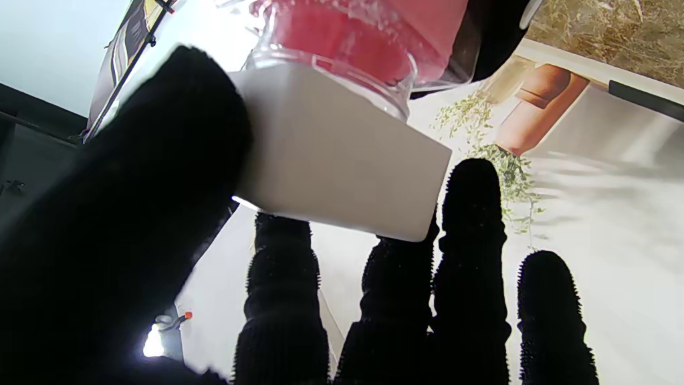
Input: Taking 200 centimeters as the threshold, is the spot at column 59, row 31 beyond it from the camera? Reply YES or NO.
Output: YES
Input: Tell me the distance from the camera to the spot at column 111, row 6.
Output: Around 290.5 centimeters
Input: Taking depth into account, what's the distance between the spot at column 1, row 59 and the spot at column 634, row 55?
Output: Around 411.3 centimeters
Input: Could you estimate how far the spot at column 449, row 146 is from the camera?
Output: Around 70.4 centimeters
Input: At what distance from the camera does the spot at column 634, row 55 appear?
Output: Around 39.9 centimeters
